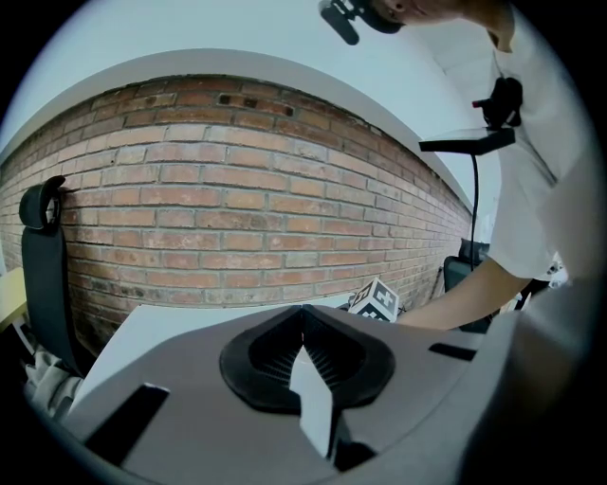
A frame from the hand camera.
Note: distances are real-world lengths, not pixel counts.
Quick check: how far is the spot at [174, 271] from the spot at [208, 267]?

approx. 0.103m

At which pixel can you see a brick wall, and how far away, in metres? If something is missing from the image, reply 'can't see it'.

[237, 188], 0.349m

